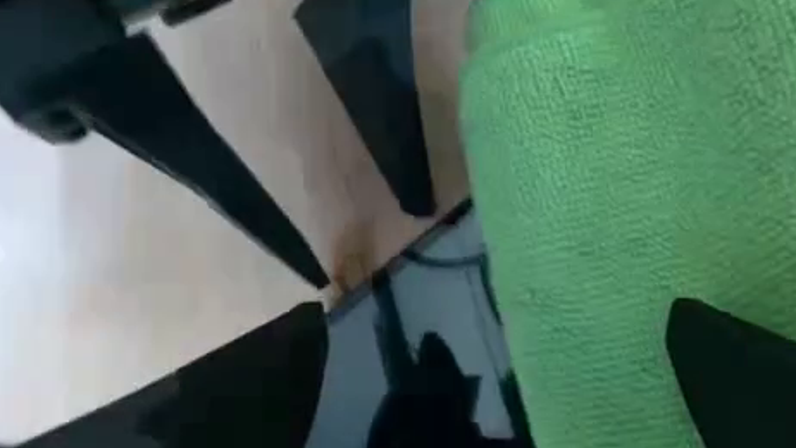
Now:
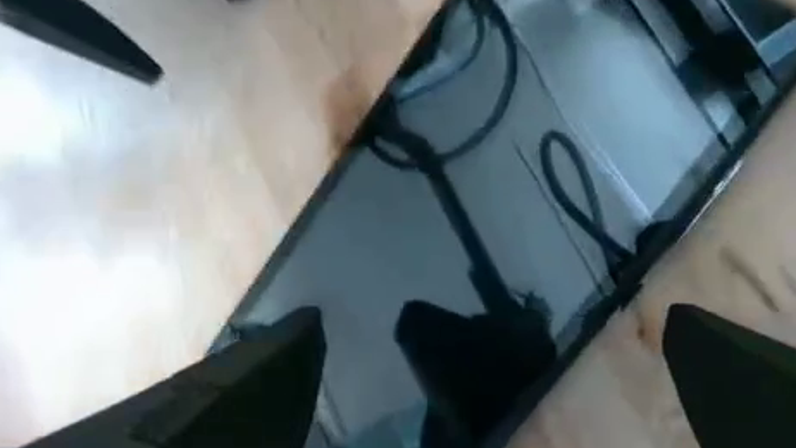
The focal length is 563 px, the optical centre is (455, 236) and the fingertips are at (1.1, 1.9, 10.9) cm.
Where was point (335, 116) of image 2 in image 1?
[341, 258]
